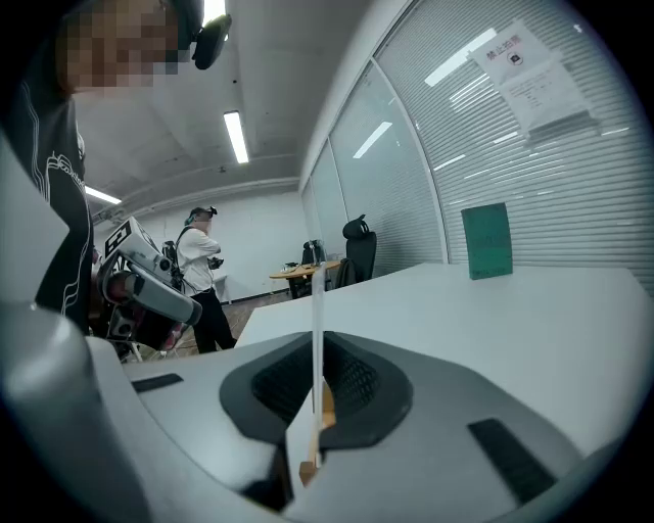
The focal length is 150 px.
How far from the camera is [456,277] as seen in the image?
52.1 cm

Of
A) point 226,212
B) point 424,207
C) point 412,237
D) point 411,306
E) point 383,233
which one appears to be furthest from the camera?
point 226,212

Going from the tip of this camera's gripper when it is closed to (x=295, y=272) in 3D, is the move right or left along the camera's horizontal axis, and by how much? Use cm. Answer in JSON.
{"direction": "left", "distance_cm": 36.2}

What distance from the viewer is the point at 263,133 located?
8.741 ft

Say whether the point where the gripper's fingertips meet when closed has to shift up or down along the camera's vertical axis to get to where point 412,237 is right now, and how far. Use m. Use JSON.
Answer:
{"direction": "up", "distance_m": 0.199}

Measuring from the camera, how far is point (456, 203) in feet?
2.08

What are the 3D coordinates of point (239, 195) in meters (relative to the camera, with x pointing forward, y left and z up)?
(3.600, 2.271, 1.660)

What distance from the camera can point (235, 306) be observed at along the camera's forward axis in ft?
10.86

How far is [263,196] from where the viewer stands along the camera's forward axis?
3.78 m

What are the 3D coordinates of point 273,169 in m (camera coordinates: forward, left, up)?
(3.475, 1.325, 2.262)

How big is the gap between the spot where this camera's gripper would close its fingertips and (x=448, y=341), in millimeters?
290

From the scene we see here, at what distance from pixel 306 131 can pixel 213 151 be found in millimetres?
2338

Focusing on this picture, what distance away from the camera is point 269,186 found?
360.8 cm

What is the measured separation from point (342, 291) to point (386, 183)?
36.79 inches

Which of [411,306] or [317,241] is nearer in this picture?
[411,306]

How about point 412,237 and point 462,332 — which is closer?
point 462,332

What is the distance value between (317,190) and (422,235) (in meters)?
2.25

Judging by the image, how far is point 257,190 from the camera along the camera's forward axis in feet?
12.23

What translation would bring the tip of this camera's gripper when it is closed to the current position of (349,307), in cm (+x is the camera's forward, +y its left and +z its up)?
(40.1, -8.9, -11.6)

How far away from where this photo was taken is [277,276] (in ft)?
6.04

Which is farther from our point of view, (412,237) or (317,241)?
(317,241)

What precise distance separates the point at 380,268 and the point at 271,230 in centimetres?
322.6

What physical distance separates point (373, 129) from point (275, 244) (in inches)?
134.09

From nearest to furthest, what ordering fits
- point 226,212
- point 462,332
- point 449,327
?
point 462,332 → point 449,327 → point 226,212

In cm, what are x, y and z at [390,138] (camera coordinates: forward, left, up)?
(91.3, -47.6, 88.0)

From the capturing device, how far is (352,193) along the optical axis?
1.64 metres

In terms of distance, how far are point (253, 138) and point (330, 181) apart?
2.36 metres
